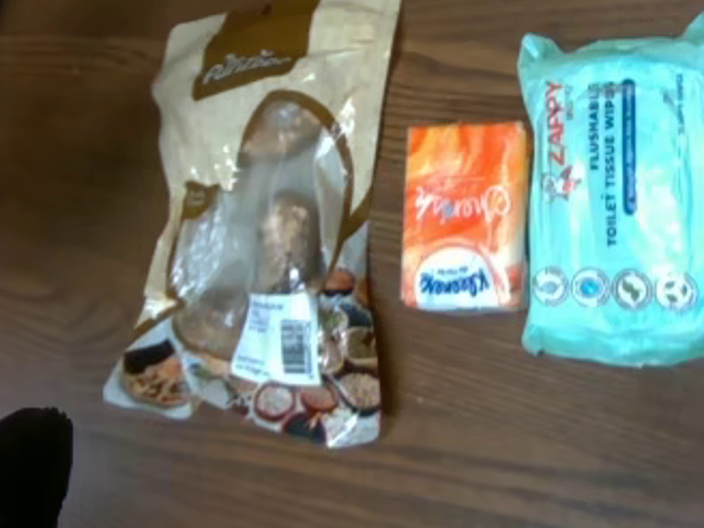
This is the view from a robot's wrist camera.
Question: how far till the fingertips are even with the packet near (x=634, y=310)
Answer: Looks like 14.0 cm.

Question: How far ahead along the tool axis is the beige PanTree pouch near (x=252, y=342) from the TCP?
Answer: I'd say 19.0 cm.

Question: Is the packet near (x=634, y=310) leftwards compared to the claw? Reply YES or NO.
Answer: NO

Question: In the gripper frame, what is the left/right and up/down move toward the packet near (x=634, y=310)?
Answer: In the gripper's own frame, pointing the fingers straight at the packet near (x=634, y=310) calls for a shift of 8.2 cm right and 7.2 cm down.

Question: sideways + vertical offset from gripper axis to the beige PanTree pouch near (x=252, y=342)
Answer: The gripper should go 7.2 cm left and 12.5 cm down.

